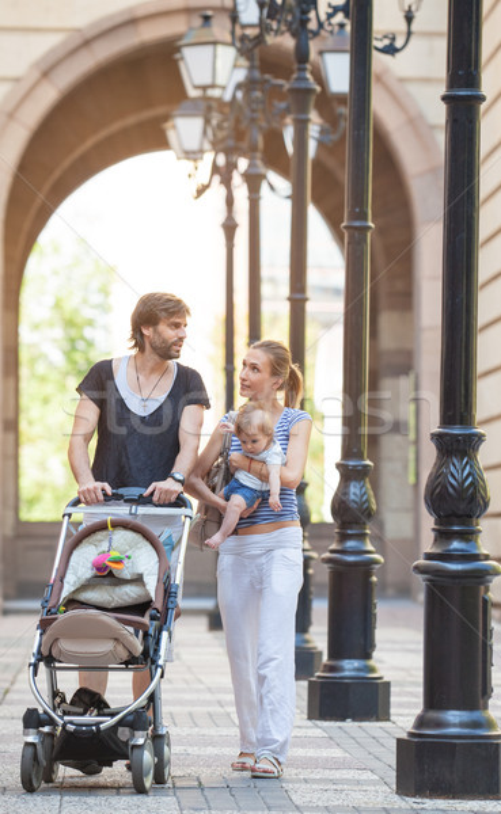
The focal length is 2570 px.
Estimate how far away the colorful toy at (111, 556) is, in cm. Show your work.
Opposite edges: (110, 519), (93, 569)
Actual span: about 20.3 cm
Apparent span = sqrt((110 - 93)^2 + (569 - 519)^2) = 53 px
Depth = focal length * actual span / apparent span = 2570 * 20.3 / 53 = 984.4 cm
